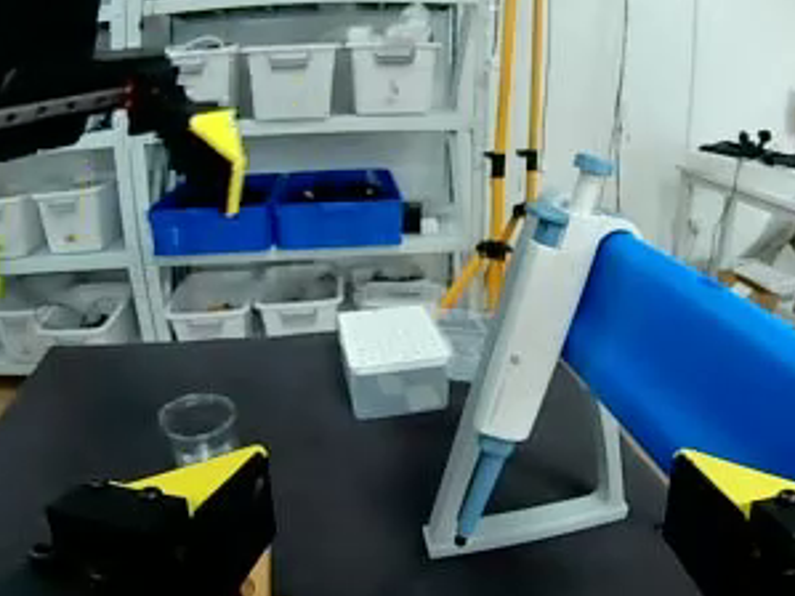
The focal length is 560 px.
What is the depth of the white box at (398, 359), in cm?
56.5
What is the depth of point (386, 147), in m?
2.295
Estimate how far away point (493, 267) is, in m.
1.855
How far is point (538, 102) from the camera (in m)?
2.048
